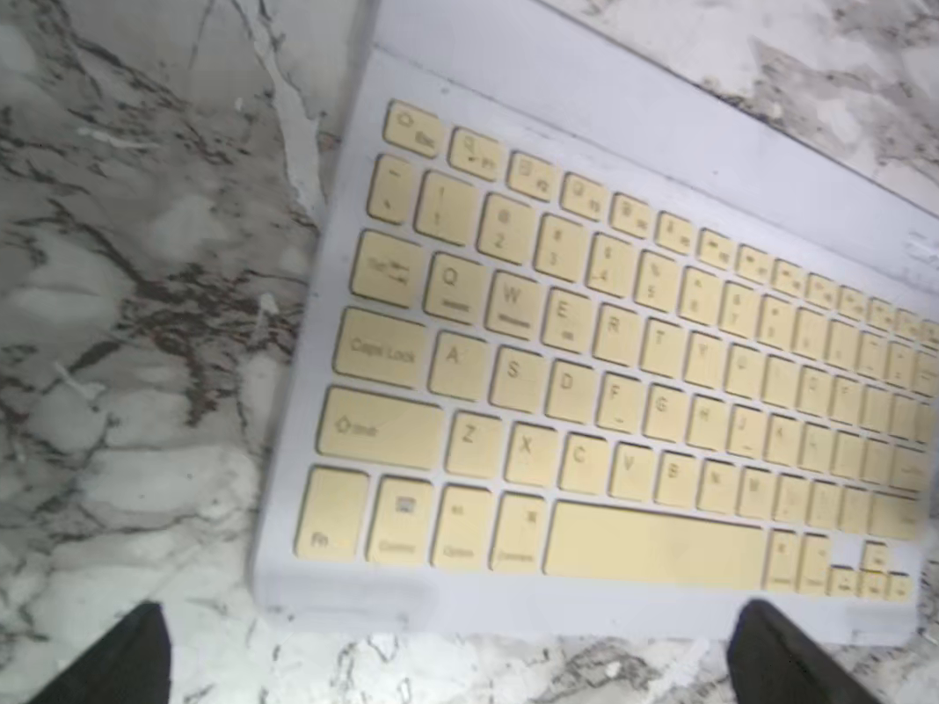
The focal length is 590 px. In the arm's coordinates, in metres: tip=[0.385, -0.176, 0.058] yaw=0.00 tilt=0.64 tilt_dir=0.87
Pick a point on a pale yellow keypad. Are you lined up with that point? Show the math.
Pale yellow keypad: at (396, 175)
Spot straight below the gripper: (355, 532)
Error right in the picture ≈ 0.010 m
Error up in the picture ≈ 0.078 m
Picture right, in the arm's axes = (cos(yaw), sin(yaw)) = (cos(0.00), sin(0.00)) = (1.000, 0.000)
Picture up, in the arm's axes = (-sin(yaw), cos(yaw)) = (0.000, 1.000)
Move = error right × picture right + error up × picture up = 0.010 × (1.000, 0.000) + 0.078 × (0.000, 1.000) = (0.010, 0.078) m
New position = tip + move = (0.385, -0.176) + (0.010, 0.078) = (0.395, -0.098) m
Length of the move = √(0.010² + 0.078²) = 0.079 m
Lined up (within 0.02 m)? 0.079 ≥ 0.02, so no
